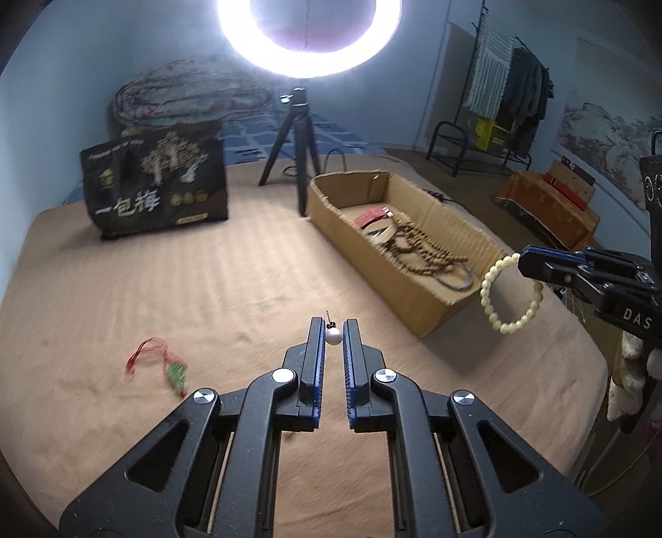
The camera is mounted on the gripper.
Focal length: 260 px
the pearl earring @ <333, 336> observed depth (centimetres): 13
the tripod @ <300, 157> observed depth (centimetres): 37
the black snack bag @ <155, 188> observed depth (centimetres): 29
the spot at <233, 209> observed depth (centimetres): 38
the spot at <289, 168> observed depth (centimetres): 52
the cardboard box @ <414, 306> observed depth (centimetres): 24
